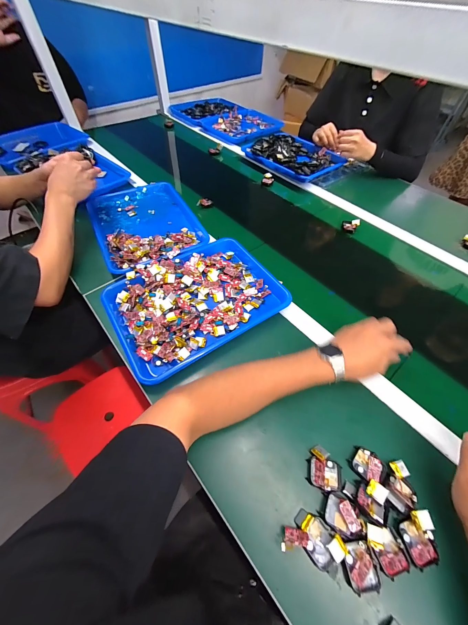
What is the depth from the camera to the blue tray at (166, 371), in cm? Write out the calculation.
Opposite edges: (123, 354), (276, 278)
Physical span across the view ≈ 36.3 cm
Apparent span = √((276 − 123)² + (354 − 278)²) = 171 px
Focal length ≈ 240 px
Depth = focal length × physical span ÷ apparent span = 240 × 36.3 ÷ 171 = 50.9 cm
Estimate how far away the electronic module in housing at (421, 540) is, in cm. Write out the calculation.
Opposite edges: (411, 511), (430, 565)
Physical span across the view ≈ 7.2 cm
Apparent span = √((430 − 411)² + (565 − 511)²) = 57 px
Depth = focal length × physical span ÷ apparent span = 240 × 7.2 ÷ 57 = 30.3 cm
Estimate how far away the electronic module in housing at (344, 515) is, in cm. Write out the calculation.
Opposite edges: (327, 498), (364, 535)
Physical span across the view ≈ 7.0 cm
Apparent span = √((364 − 327)² + (535 − 498)²) = 52 px
Depth = focal length × physical span ÷ apparent span = 240 × 7.0 ÷ 52 = 32.3 cm
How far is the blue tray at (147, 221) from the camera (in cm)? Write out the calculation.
Opposite edges: (97, 242), (190, 208)
Physical span across the view ≈ 27.0 cm
Apparent span = √((190 − 97)² + (242 − 208)²) = 99 px
Depth = focal length × physical span ÷ apparent span = 240 × 27.0 ÷ 99 = 65.5 cm
